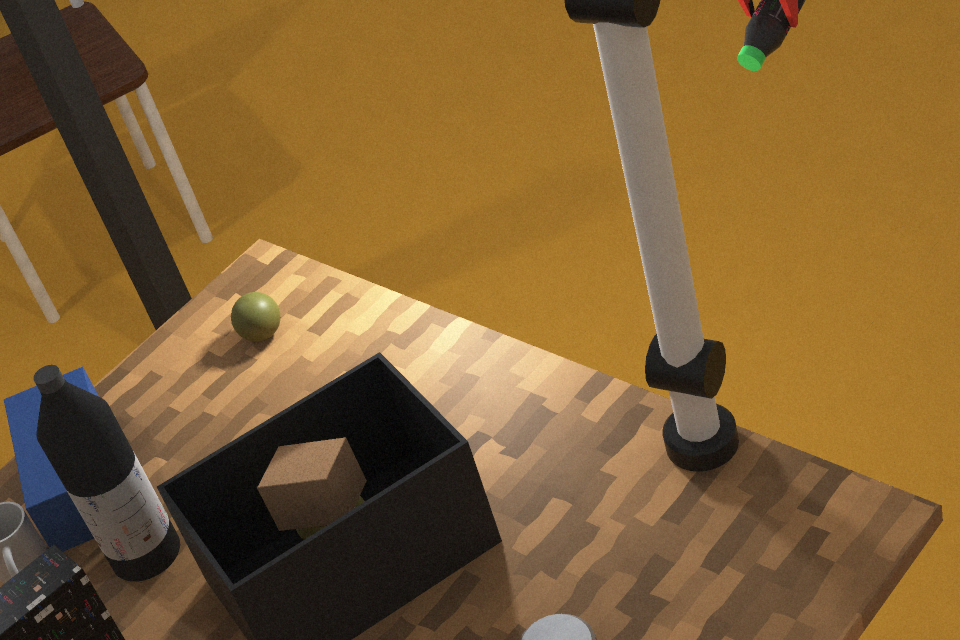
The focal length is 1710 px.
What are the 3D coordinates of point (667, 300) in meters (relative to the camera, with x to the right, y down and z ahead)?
(0.200, -0.021, 1.824)

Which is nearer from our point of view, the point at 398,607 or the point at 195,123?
the point at 398,607

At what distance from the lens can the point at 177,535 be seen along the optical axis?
208.5 centimetres

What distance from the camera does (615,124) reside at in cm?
169.2

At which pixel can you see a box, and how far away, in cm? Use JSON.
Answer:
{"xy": [311, 483], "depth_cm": 187.6}

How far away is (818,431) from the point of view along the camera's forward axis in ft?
9.868

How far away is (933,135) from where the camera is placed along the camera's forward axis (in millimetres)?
3530

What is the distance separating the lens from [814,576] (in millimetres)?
1832

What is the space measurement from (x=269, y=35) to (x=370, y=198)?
0.838m

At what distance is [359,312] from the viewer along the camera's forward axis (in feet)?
7.646

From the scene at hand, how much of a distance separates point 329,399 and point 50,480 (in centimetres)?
38.0

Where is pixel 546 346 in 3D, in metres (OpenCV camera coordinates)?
(0.130, 0.052, 3.330)

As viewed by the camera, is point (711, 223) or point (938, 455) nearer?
point (938, 455)

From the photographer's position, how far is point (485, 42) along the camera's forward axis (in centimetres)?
418.1

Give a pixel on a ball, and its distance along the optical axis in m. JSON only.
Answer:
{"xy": [255, 316], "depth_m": 2.287}

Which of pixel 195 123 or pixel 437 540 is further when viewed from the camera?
pixel 195 123

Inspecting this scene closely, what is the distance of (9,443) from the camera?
348.6cm

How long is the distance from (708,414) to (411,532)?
36.4 centimetres

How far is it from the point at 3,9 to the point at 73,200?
1.158 m
